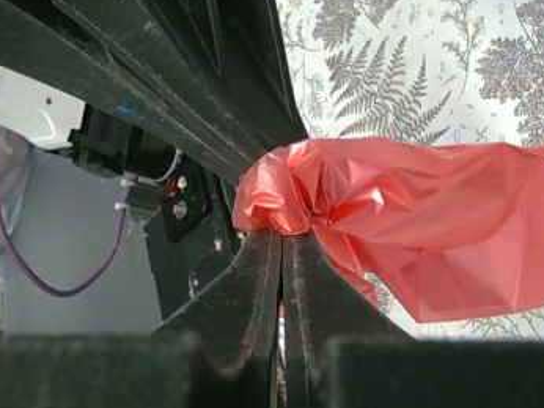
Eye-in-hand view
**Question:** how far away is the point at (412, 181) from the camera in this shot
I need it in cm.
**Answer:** 16.3 centimetres

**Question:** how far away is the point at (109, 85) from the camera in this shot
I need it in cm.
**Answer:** 14.7 centimetres

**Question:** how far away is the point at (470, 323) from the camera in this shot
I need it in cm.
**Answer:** 40.7 centimetres

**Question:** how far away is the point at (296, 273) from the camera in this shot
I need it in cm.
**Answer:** 10.6 centimetres

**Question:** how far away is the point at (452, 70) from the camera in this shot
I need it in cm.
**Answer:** 45.4 centimetres

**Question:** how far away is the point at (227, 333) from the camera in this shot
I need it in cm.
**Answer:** 8.1 centimetres

